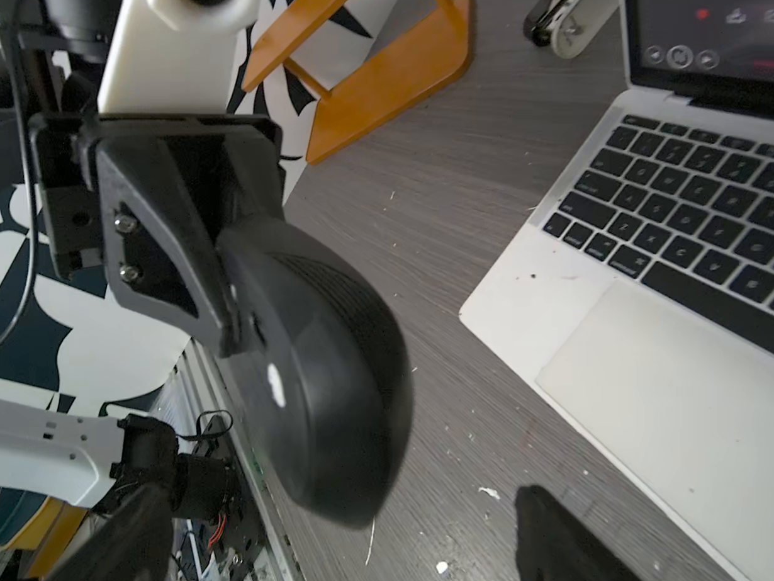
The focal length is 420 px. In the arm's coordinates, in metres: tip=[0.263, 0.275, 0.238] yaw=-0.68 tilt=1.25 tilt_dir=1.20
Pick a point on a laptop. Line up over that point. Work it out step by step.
Laptop: at (725, 298)
Where the gripper would land: (351, 504)
Offset right in the picture ≈ 0.093 m
Offset up in the picture ≈ 0.115 m
Picture right, in the arm's axes = (cos(yaw), sin(yaw)) = (cos(-0.68), sin(-0.68)) = (0.778, -0.629)
Picture up, in the arm's axes = (-sin(yaw), cos(yaw)) = (0.629, 0.778)
Move = offset right · picture right + offset up · picture up = 0.093 · (0.778, -0.629) + 0.115 · (0.629, 0.778) = (0.145, 0.031) m
Target = tip + move = (0.263, 0.275) + (0.145, 0.031) = (0.408, 0.306) m
Distance to move = √(0.145² + 0.031²) = 0.148 m
Already lined up (within 0.02 m)? 0.148 ≥ 0.02, so no
